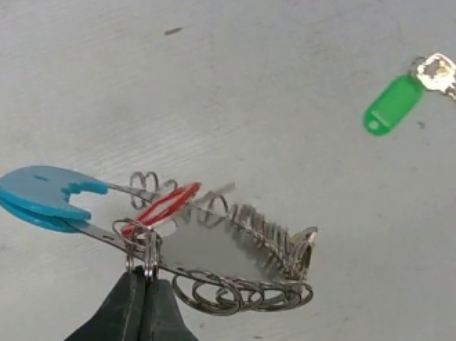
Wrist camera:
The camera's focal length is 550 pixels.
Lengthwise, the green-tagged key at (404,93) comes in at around 47 millimeters.
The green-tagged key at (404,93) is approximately 23 millimeters in width.
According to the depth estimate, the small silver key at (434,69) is 374 millimeters from the camera.
